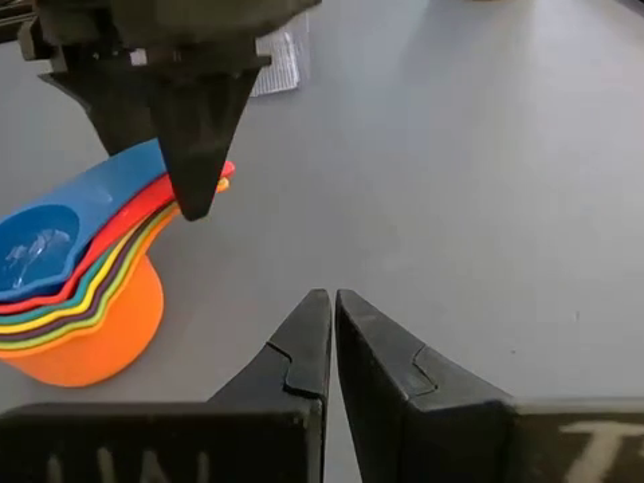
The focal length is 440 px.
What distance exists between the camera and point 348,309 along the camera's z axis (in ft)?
0.301

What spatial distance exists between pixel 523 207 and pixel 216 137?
0.628ft

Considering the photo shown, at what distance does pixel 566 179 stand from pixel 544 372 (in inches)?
5.48

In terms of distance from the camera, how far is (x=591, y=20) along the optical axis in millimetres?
423

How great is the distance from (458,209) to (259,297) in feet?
0.441

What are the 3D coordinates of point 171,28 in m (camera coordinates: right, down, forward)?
(-0.045, -0.063, 0.127)

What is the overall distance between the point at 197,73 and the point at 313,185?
0.480 ft

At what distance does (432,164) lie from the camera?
1.006 feet

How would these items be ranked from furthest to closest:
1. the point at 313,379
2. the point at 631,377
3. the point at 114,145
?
1. the point at 114,145
2. the point at 631,377
3. the point at 313,379

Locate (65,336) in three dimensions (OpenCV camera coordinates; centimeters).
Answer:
(-10.9, 4.0, 17.8)

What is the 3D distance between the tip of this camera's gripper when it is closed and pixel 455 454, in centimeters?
6.5

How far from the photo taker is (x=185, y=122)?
17.9 centimetres

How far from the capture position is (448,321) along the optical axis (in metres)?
0.228

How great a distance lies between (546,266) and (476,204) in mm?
57

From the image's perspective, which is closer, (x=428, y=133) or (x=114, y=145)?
(x=114, y=145)

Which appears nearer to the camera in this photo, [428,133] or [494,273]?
[494,273]

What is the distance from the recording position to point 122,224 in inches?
7.80

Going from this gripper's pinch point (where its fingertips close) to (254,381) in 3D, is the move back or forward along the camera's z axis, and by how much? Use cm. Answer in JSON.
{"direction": "back", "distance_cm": 4.7}

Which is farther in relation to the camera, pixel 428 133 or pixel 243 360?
pixel 428 133

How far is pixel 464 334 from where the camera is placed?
0.223 metres

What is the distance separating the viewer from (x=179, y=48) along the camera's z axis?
15.3 cm

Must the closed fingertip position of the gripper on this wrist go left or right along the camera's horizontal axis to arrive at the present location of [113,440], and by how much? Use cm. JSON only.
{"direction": "left", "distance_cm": 2.1}

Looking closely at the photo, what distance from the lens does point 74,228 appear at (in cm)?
19.9

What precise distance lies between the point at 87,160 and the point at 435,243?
283mm

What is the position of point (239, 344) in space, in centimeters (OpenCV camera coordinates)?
(-4.4, 5.4, 22.9)

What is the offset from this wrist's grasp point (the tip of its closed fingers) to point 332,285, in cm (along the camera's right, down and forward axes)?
(0.0, 0.5, 14.0)

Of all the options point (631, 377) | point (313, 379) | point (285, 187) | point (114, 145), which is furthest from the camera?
point (285, 187)
